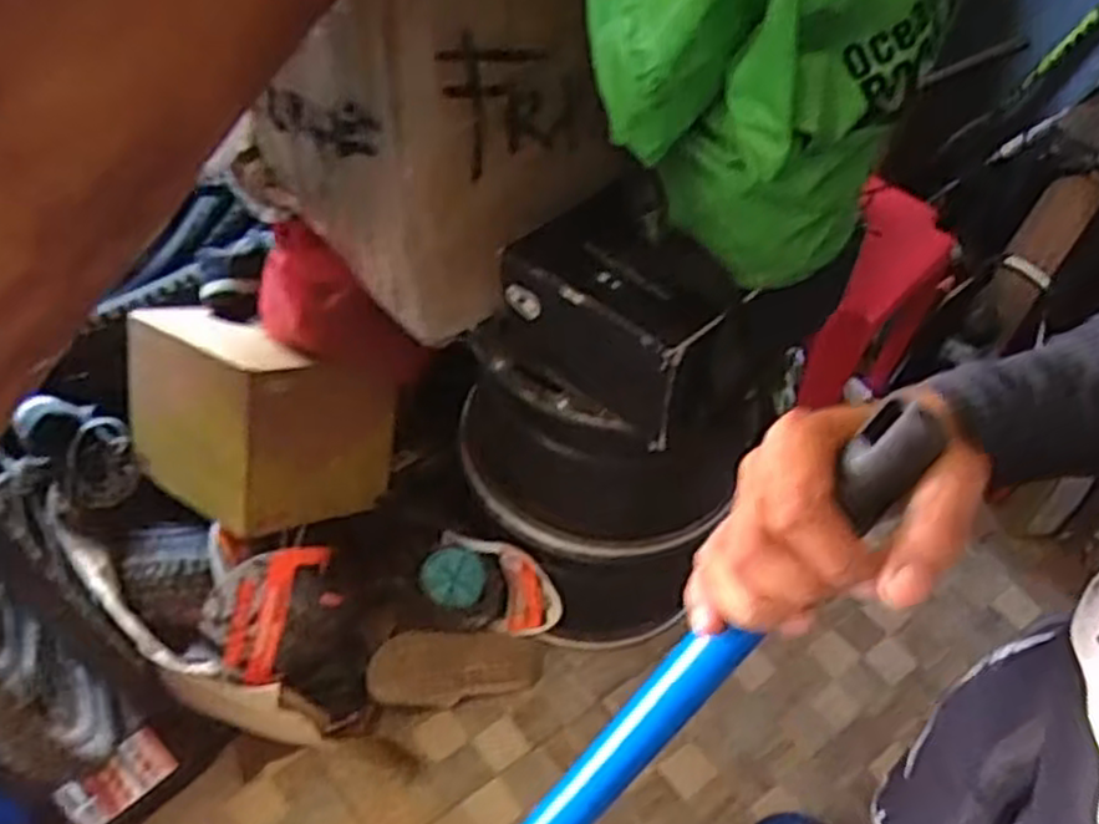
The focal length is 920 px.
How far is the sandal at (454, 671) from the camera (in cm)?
143.5
